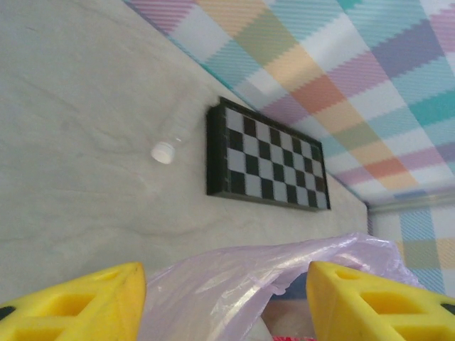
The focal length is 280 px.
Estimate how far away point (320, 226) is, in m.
0.71
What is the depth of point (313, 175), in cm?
66.8
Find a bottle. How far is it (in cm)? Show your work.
Location: (179, 124)
Opposite edges: (170, 114), (192, 131)
Apparent span = √((192 - 170)² + (131 - 114)²) = 28 px
Physical span ≈ 5.0 cm
Distance = focal length × physical span / apparent span = 280 × 5.0 / 28 = 50.0 cm
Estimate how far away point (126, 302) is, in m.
0.08
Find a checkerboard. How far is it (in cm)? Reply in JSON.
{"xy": [261, 161], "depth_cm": 54.9}
